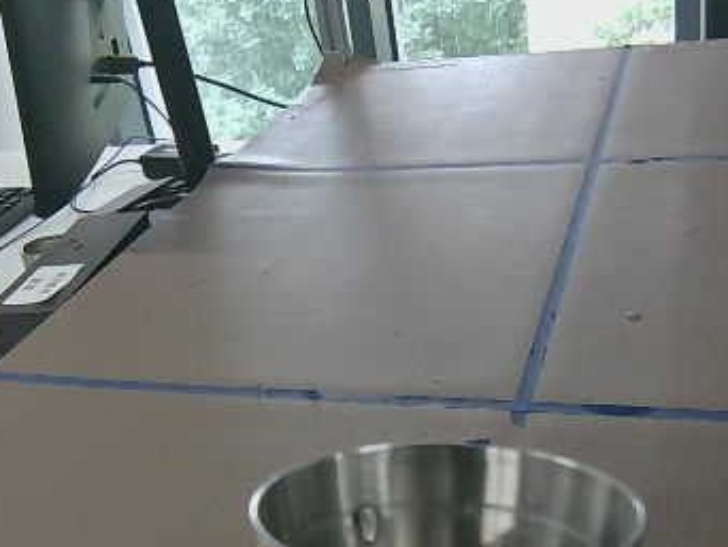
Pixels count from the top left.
distance from camera to point (x=362, y=177), in cm? Roughly is fine.
Its depth is about 98 centimeters.

Tell me the distance from the camera to point (x=667, y=496). [cm] Roughly is fine.
About 50 centimeters from the camera.

How far away does point (x=520, y=164) sit from the point where this was shot, in cm? Roughly is fine.
Maybe 95 centimeters.

Point (x=667, y=496) is how far from point (x=362, y=177), in cm? Roughly is fine.
Straight line: 55 centimeters.

Compare the depth of point (x=377, y=124) and point (x=658, y=239); which is closer to the camera?
Point (x=658, y=239), by the look of it.

Say the depth of point (x=69, y=167). [cm] Roughly is fine.
It's about 95 centimeters away.

